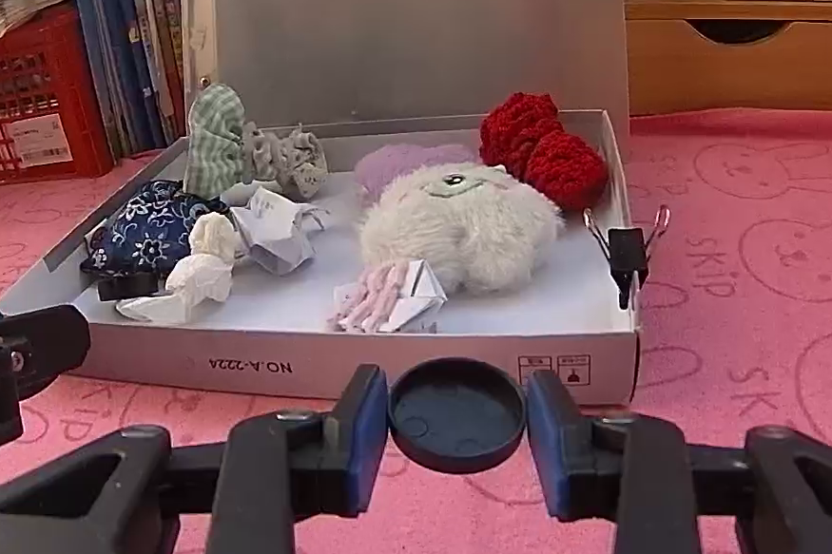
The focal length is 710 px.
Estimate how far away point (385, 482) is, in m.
0.234
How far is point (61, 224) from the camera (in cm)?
45.1
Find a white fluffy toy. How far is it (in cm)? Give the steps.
Position in the image: (459, 223)
Endpoints: (375, 201), (549, 253)
Size in pixels = sqrt((549 - 375)^2 + (253 - 201)^2) = 182 px
Actual size ≈ 8.8 cm
Distance from the camera = focal length * actual size / size in pixels = 710 * 8.8 / 182 = 34.3 cm
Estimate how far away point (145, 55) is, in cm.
50.6
